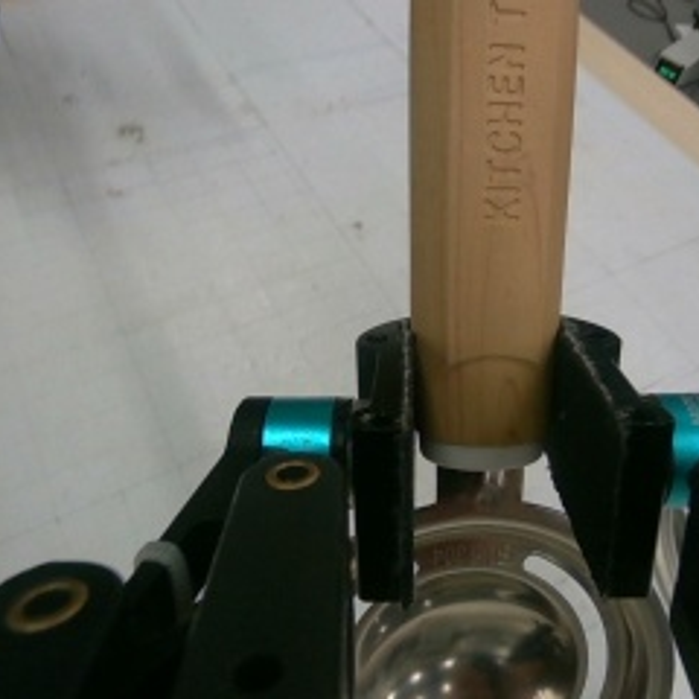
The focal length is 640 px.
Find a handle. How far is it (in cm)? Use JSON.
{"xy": [490, 45], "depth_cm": 8.1}
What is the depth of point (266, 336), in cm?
30.9
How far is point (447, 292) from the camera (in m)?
0.081
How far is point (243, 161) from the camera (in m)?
0.383
